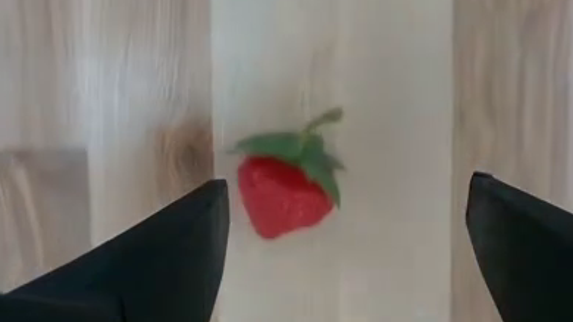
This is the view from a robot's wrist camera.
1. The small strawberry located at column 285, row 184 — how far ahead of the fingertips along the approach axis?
~0.030 metres
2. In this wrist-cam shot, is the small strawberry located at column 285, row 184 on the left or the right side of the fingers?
left
